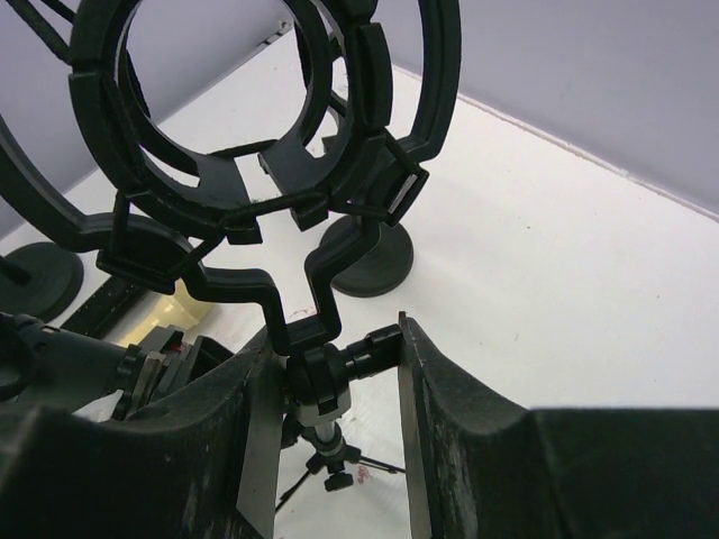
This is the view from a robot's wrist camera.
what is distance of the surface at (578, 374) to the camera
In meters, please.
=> 0.434 meters, roughly.
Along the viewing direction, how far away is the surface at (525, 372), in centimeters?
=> 43.9 centimeters from the camera.
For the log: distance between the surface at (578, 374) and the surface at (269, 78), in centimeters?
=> Looks like 60.0 centimeters.
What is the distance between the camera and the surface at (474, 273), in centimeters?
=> Close to 49.6 centimeters.
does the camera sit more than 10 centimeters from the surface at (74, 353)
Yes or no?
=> Yes
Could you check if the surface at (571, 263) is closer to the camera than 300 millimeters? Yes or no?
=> No
